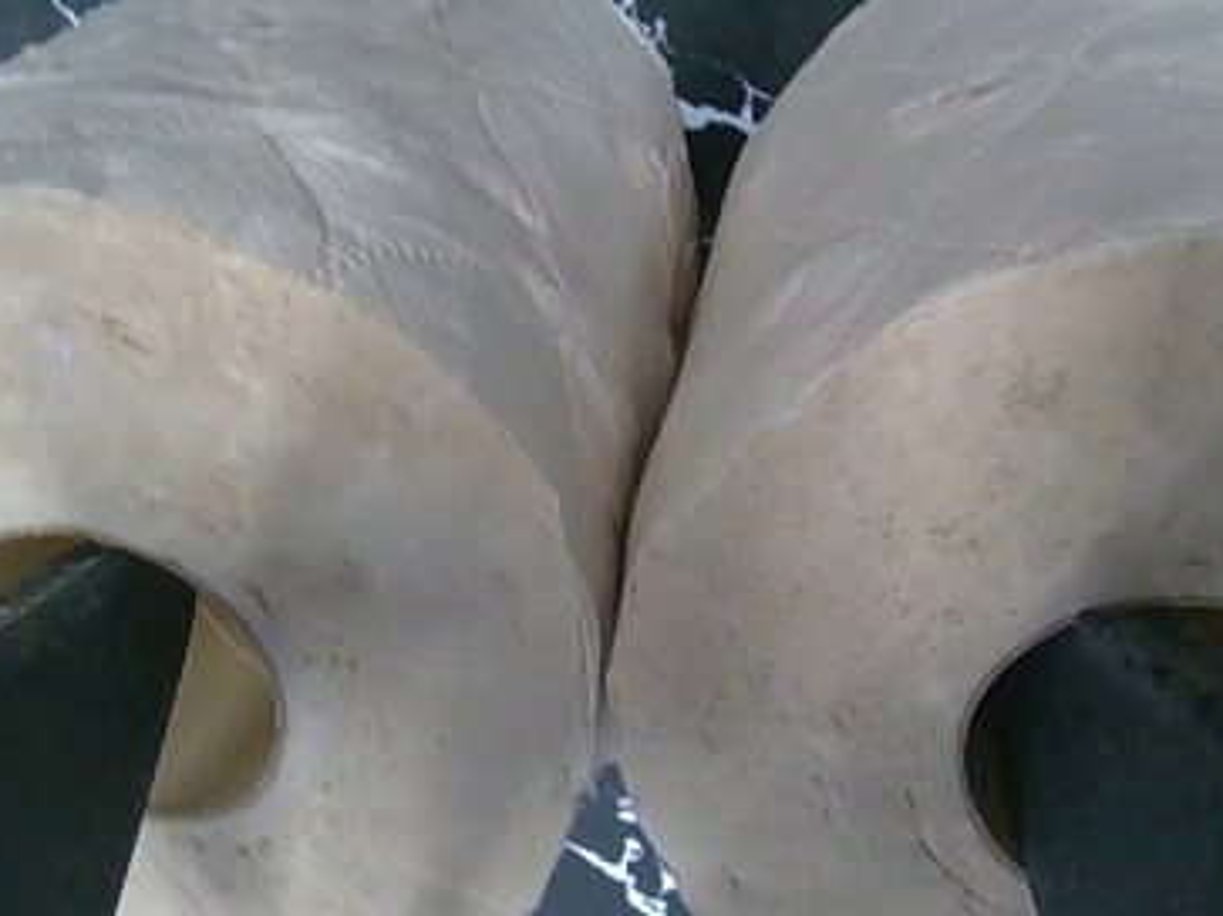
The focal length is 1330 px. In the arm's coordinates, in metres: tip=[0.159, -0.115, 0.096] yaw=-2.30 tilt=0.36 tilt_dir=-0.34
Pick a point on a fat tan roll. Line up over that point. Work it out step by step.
Fat tan roll: at (281, 284)
Going straight down, the gripper lands at: (572, 552)
Error right in the image ≈ -0.019 m
Error up in the image ≈ 0.044 m
Image right, in the arm's axes = (cos(yaw), sin(yaw)) = (cos(-2.30), sin(-2.30)) = (-0.666, -0.746)
Image up, in the arm's axes = (-sin(yaw), cos(yaw)) = (0.746, -0.666)
Move = error right * image right + error up * image up = -0.019 * (-0.666, -0.746) + 0.044 * (0.746, -0.666) = (0.045, -0.015) m
Target = tip + move = (0.159, -0.115) + (0.045, -0.015) = (0.204, -0.130) m
Distance to move = sqrt(0.045^2 + (-0.015)^2) = 0.047 m
Lined up before moving (within 0.02 m)? 0.047 >= 0.02, so no
